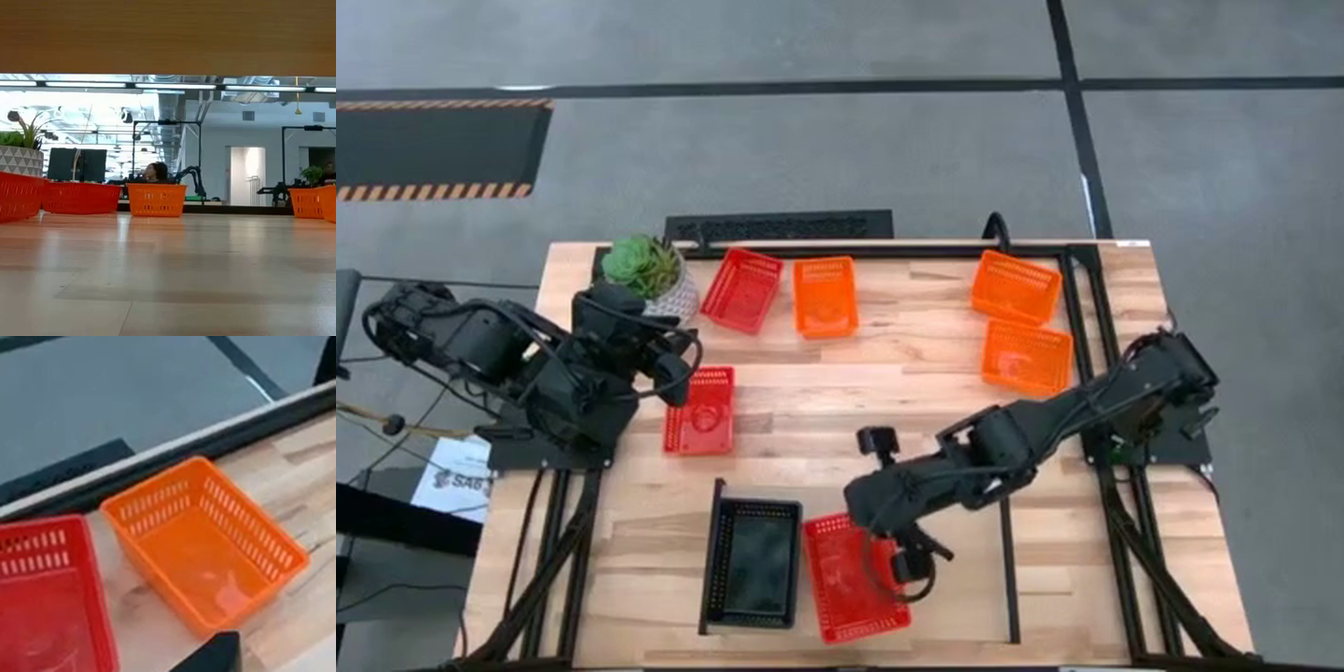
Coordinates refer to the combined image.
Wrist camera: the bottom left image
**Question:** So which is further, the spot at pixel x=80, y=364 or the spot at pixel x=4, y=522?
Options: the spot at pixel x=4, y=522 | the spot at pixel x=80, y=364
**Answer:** the spot at pixel x=80, y=364

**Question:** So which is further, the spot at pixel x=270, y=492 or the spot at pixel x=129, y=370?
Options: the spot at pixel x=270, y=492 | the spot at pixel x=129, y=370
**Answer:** the spot at pixel x=129, y=370

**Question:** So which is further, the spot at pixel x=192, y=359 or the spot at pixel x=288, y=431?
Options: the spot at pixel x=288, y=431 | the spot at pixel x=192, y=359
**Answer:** the spot at pixel x=192, y=359

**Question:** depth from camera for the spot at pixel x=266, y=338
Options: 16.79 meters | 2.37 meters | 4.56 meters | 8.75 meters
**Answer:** 2.37 meters

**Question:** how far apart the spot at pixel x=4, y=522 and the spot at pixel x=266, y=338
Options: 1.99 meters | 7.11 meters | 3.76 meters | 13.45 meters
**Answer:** 1.99 meters

